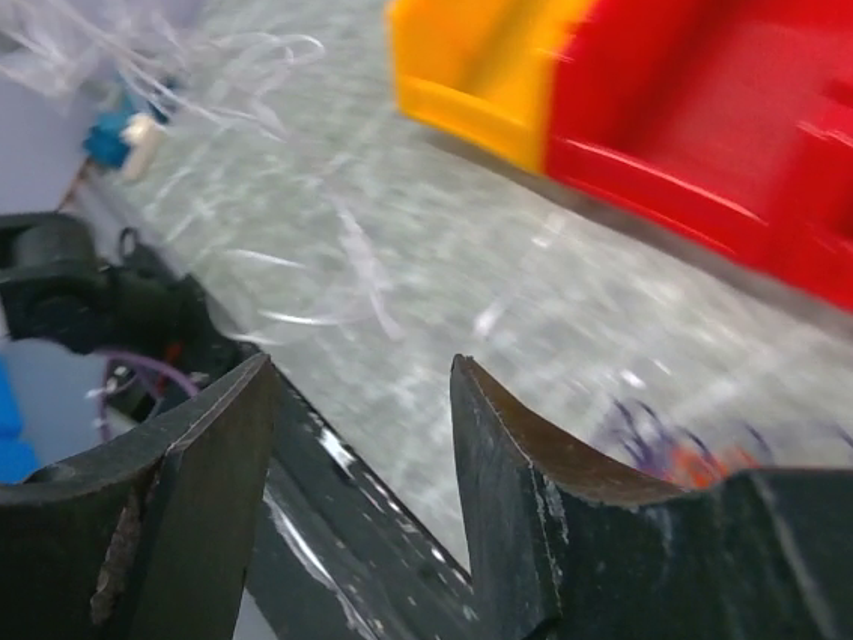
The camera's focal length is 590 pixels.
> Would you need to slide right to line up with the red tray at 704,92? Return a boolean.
true
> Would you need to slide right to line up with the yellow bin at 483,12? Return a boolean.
true
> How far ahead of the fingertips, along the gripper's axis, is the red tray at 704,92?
Projected onto the approach axis, the distance from the fingertips to the red tray at 704,92 comes to 7.9 in.
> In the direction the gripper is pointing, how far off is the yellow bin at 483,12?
Measured along the approach axis, the fingertips are short of the yellow bin at 483,12 by 12.1 in.
